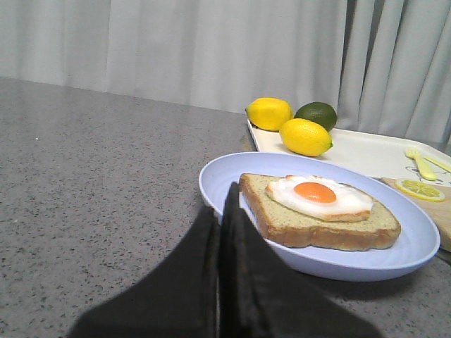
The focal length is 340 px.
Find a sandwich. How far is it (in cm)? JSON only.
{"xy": [321, 211], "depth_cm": 30.8}
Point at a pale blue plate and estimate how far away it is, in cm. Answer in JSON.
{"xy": [226, 176], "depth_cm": 38.6}
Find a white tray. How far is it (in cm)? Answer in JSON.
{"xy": [359, 144], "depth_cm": 67.8}
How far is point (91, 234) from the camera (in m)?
0.276
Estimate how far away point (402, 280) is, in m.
0.284
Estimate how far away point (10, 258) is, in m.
0.237
